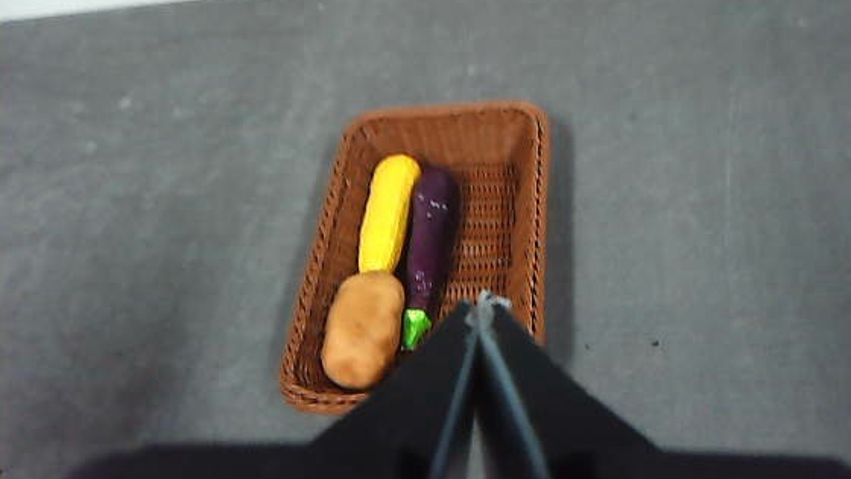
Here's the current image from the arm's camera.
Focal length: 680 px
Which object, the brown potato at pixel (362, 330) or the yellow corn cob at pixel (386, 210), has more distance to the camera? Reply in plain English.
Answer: The yellow corn cob is the farther one.
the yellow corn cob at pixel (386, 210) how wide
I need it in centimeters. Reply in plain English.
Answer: 3.7 cm
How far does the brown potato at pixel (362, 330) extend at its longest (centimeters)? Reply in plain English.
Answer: close to 9.0 cm
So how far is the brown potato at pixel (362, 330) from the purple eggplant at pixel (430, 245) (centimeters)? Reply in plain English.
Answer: approx 9.5 cm
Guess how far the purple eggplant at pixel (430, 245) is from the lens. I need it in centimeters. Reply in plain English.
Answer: Approximately 56.9 cm.
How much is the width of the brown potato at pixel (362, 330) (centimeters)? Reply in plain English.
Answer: I'd put it at 5.6 cm.
